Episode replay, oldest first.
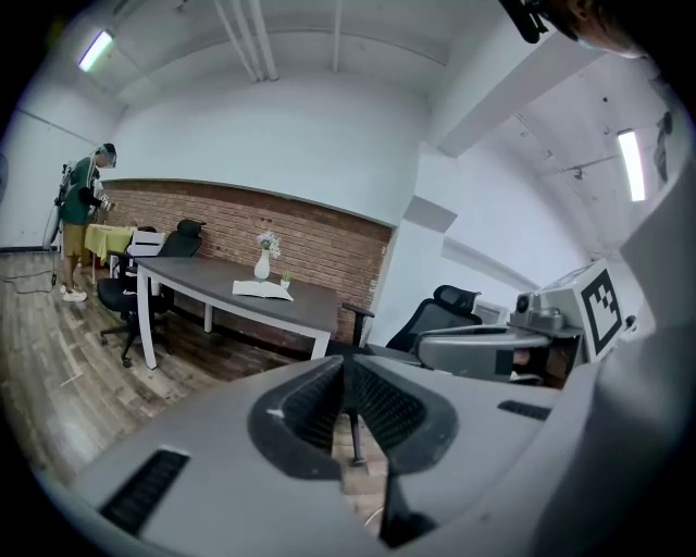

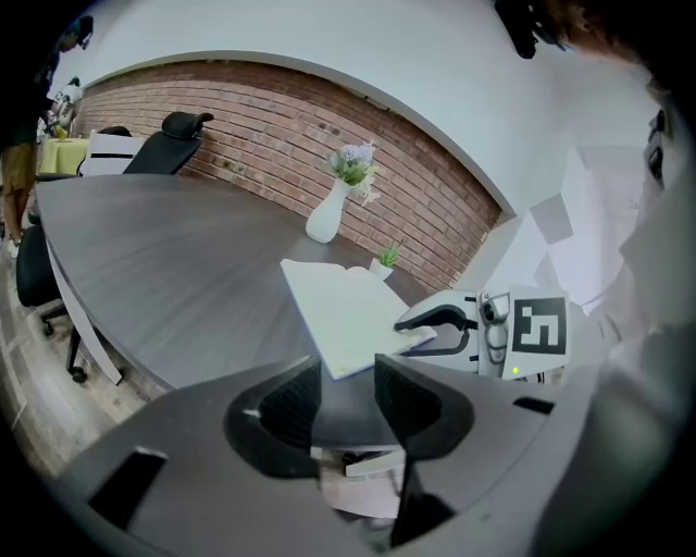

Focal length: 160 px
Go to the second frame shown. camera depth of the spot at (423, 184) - 2.5 feet.
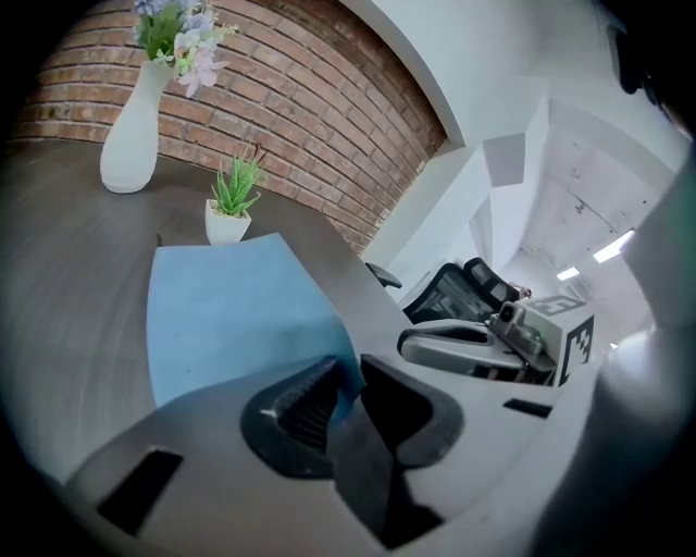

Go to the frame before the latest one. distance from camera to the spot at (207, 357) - 0.3 feet.
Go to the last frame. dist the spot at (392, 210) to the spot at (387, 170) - 0.7 feet.
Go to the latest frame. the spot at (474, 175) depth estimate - 2.1 feet.
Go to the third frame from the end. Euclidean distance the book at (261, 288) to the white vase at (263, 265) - 1.1 feet.
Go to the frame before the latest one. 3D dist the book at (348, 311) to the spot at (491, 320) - 0.6 feet.
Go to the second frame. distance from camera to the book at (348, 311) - 0.8 feet.
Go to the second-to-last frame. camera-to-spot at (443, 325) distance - 1.4 feet.
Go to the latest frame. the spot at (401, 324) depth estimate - 1.1 feet.
